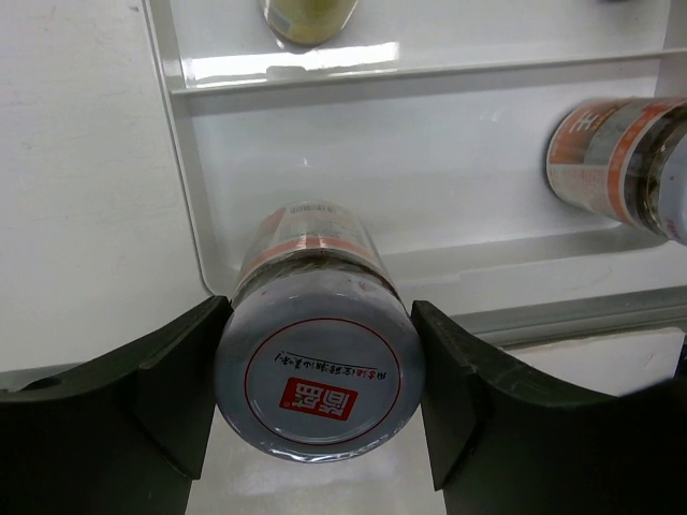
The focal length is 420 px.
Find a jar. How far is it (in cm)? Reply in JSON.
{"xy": [616, 158], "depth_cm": 18.8}
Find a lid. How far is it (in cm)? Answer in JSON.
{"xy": [320, 362], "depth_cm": 11.1}
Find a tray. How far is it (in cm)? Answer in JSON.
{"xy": [415, 122], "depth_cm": 23.0}
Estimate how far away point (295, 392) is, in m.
0.114
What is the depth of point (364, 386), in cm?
11.5
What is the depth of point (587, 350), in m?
0.298
